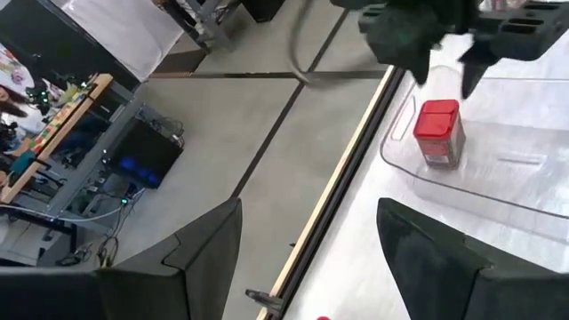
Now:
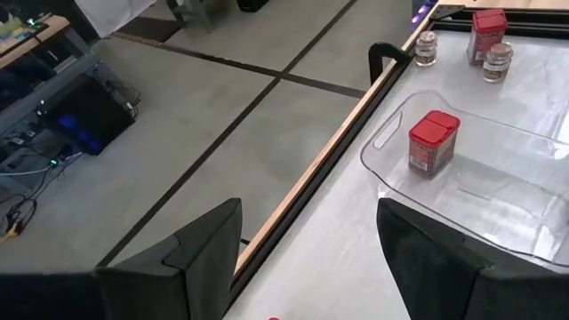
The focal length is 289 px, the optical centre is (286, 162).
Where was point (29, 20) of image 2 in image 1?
[82, 83]
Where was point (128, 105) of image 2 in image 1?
[174, 137]
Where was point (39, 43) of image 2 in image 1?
[93, 101]
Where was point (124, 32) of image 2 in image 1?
[159, 72]
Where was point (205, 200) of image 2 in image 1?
[258, 211]
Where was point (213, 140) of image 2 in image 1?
[255, 153]
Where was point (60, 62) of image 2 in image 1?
[112, 113]
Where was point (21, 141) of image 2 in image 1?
[96, 188]
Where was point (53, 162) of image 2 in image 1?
[124, 201]
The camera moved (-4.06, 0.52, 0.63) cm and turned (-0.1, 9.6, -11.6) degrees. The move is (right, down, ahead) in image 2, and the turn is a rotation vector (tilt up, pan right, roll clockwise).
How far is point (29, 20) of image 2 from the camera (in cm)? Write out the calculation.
In image 1: (82, 83)
Lens distortion: small
Without the rotation = (82, 83) rotated by (0.1, -9.6, 11.6) degrees = (24, 20)
Parallax in x = 24 − 29 = -5 px, too small to triangulate
Depth by eye ≈ 229.8 cm
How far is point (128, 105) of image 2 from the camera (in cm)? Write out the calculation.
In image 1: (174, 137)
Lens distortion: small
Without the rotation = (174, 137) rotated by (0.1, -9.6, 11.6) degrees = (122, 105)
Parallax in x = 122 − 128 = -6 px, too small to triangulate
Depth by eye ≈ 276.6 cm
